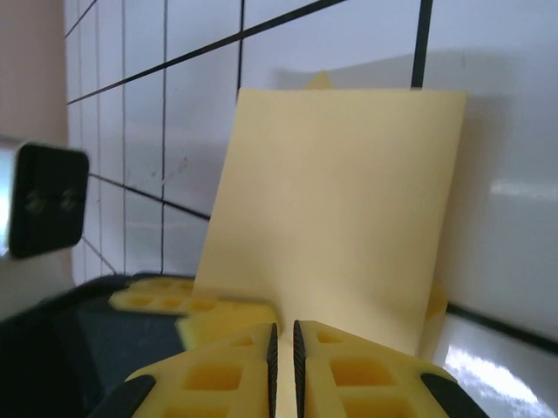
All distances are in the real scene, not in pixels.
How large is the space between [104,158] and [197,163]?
23.4 centimetres

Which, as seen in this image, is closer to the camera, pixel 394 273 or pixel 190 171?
pixel 394 273

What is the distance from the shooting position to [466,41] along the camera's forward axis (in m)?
0.094

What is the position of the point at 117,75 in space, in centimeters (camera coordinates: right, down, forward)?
(-16.0, -13.7, 33.9)

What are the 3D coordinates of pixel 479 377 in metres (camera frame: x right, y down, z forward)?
(0.057, 0.046, 0.096)

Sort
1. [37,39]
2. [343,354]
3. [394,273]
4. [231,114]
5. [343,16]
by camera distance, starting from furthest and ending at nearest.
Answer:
1. [37,39]
2. [231,114]
3. [343,16]
4. [394,273]
5. [343,354]

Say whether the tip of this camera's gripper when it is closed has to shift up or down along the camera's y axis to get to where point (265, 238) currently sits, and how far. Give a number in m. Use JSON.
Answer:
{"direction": "up", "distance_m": 0.024}

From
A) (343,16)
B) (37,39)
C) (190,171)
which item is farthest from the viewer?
(37,39)

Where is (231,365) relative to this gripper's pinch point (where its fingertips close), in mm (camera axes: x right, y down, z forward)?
(-12, -4, -24)

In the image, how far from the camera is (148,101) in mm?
277

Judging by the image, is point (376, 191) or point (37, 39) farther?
point (37, 39)

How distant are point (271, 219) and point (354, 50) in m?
0.068

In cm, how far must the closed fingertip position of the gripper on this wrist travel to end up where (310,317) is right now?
3.2

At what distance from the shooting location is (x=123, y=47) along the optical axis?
12.60 inches

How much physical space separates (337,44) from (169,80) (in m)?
0.156

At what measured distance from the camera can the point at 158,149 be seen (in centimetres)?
26.7

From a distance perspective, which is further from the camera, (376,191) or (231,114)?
(231,114)

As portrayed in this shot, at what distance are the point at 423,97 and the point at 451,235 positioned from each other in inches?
1.59

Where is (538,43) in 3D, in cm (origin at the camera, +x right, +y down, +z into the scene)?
(6.2, -4.1, 8.2)

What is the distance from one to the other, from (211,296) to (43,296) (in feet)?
0.217

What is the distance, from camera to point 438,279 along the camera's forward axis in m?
0.104

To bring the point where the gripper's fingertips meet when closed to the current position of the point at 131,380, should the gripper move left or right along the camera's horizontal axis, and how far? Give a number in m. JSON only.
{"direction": "left", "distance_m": 0.029}

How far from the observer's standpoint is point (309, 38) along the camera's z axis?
13.8cm

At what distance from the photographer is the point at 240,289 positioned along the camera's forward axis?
143 mm

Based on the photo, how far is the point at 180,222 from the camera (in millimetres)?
245

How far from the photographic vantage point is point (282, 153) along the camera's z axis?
0.433ft

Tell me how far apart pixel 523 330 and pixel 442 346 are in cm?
2.3
